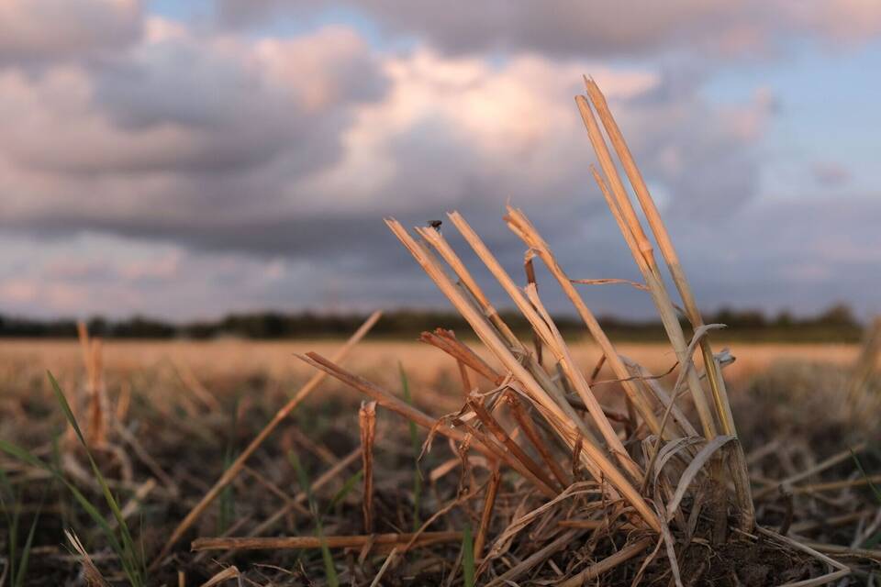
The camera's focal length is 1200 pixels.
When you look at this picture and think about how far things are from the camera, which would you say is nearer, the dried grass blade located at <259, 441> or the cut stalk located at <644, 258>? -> the cut stalk
